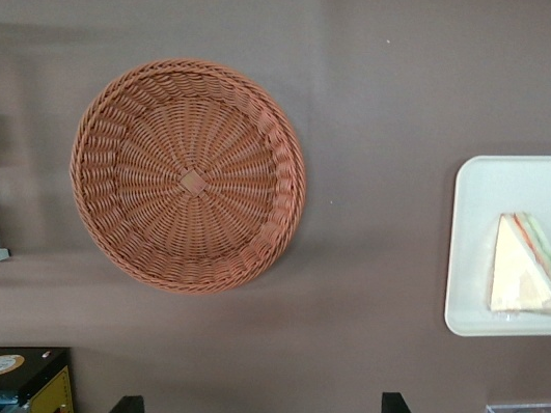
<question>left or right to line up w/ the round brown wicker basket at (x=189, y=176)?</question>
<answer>left</answer>
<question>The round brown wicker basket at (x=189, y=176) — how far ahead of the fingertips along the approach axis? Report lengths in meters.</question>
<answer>0.40</answer>
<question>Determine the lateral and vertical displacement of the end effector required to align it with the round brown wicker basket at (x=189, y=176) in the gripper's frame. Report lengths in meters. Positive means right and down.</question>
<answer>(-0.12, -0.09)</answer>
